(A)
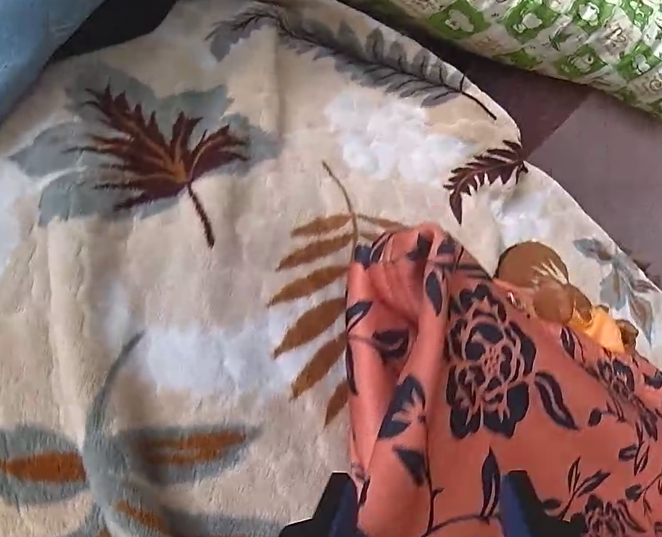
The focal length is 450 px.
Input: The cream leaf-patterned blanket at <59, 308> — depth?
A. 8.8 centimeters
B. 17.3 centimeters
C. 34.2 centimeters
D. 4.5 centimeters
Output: B
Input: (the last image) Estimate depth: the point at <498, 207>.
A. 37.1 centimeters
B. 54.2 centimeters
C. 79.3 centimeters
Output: A
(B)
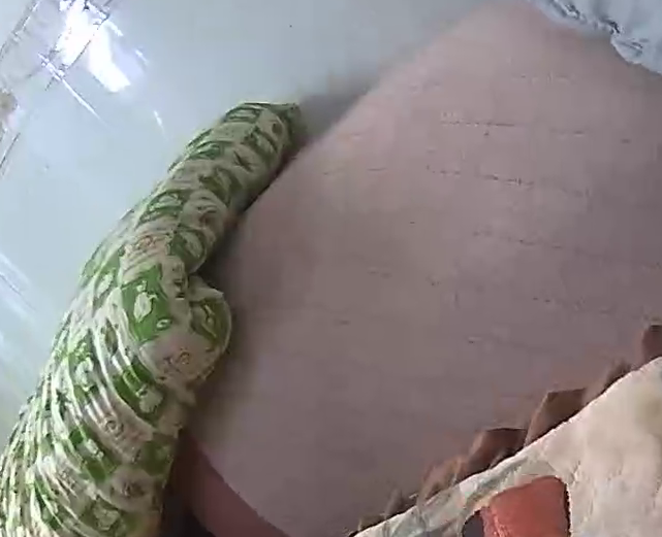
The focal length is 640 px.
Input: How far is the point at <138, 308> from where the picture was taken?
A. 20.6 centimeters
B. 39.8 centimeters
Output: B
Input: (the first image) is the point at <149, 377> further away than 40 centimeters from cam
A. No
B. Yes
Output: A
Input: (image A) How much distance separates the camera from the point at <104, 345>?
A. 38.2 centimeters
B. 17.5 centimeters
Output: B
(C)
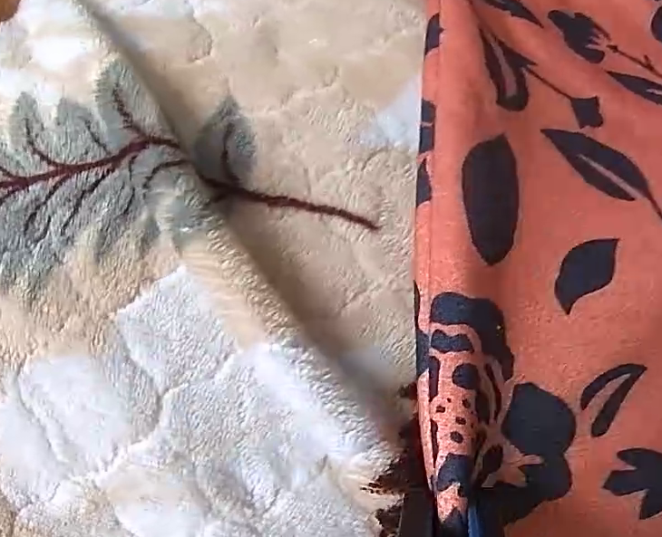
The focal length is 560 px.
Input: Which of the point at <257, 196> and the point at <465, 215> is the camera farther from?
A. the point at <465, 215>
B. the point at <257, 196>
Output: B
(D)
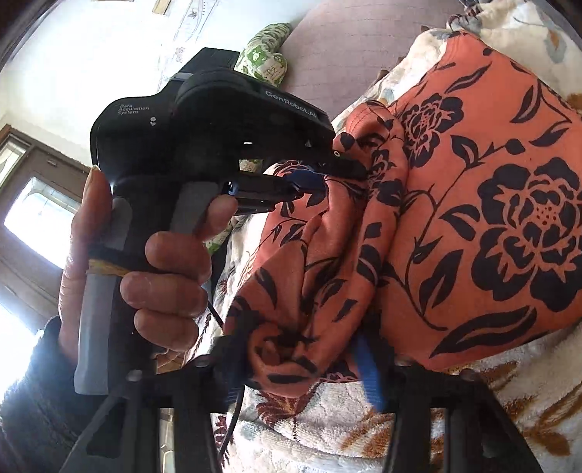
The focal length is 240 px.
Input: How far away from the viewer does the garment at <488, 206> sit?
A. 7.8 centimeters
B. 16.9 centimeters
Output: A
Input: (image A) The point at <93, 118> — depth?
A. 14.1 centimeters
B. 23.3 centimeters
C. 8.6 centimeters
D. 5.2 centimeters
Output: B
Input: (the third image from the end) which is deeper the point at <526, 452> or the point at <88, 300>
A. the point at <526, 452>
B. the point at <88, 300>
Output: B
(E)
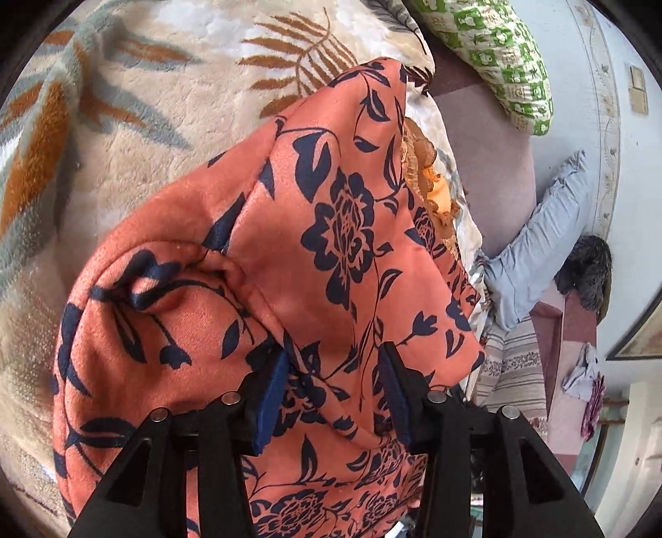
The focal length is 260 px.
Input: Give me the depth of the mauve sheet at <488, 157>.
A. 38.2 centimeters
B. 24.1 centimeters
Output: A
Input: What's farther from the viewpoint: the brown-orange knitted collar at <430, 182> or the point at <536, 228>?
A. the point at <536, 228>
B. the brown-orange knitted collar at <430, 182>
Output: A
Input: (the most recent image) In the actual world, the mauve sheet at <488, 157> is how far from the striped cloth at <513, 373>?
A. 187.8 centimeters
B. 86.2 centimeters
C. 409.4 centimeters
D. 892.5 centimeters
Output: B
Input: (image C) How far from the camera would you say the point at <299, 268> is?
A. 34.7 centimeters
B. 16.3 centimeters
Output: B
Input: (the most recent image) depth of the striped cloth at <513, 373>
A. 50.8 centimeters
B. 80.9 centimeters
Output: B
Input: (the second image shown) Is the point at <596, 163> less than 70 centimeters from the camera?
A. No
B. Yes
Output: B
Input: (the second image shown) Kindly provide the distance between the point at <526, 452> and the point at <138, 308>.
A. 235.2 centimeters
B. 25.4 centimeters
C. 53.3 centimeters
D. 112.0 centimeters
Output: B
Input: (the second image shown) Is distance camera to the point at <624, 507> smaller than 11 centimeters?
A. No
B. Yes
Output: A
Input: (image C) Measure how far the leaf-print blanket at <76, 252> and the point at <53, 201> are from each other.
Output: 2.1 centimeters
